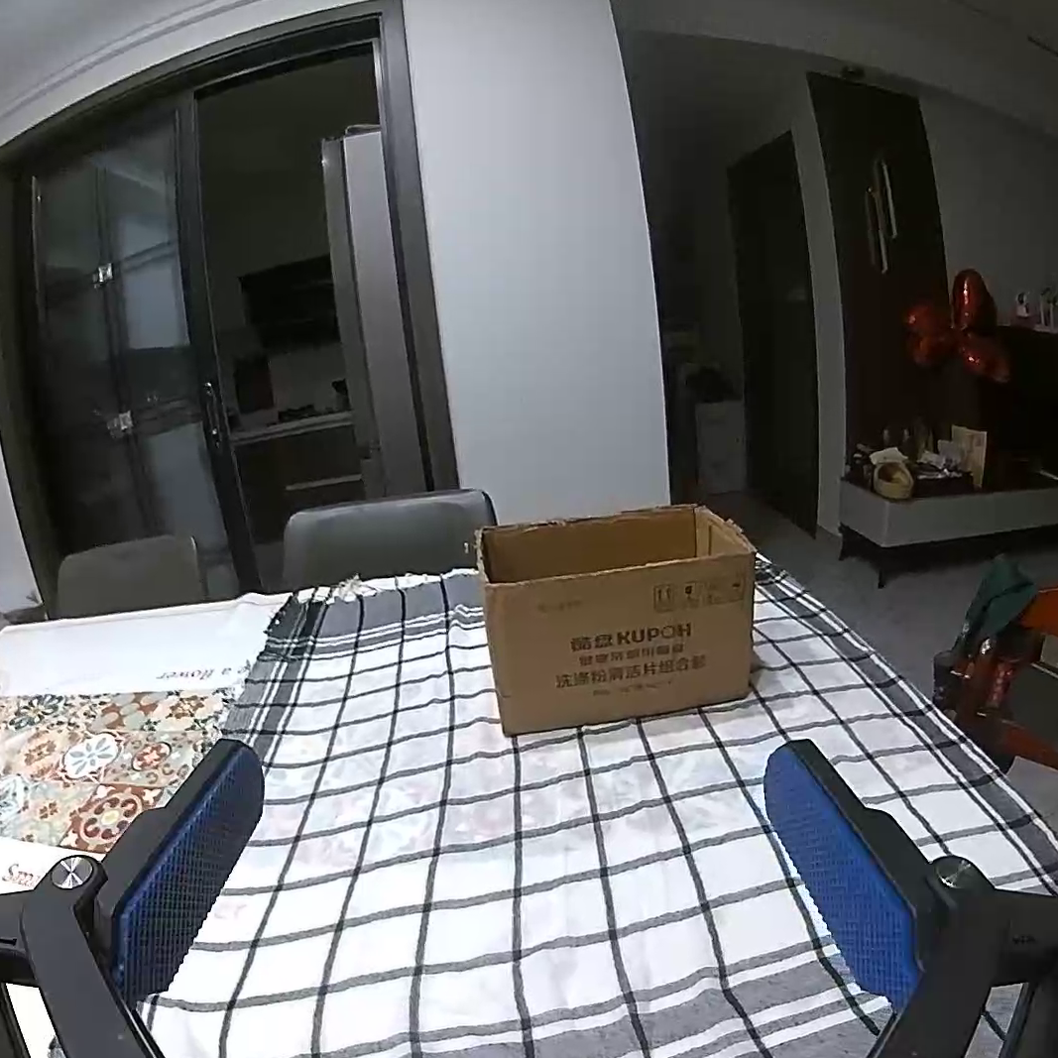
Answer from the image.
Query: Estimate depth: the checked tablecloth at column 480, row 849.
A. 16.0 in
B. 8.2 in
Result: A
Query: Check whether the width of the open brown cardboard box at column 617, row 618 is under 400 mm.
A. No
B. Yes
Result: B
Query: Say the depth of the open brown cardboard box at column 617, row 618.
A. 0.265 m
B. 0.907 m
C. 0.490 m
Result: C
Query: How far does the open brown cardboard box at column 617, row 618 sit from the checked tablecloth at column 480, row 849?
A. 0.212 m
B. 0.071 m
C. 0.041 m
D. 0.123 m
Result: A
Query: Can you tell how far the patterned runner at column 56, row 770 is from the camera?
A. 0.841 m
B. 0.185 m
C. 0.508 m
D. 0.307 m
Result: C
